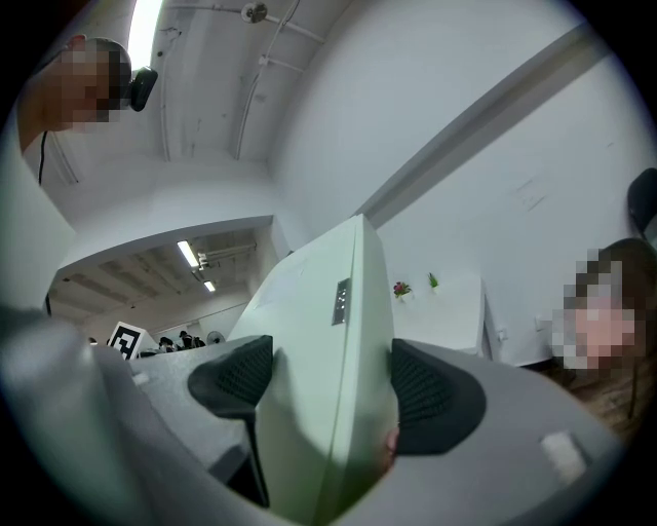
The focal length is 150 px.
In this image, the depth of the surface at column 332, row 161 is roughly 115 cm.
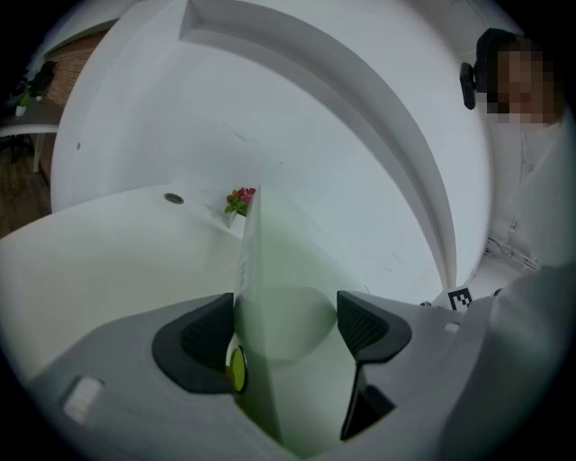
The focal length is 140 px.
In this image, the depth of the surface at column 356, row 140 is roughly 49 cm.
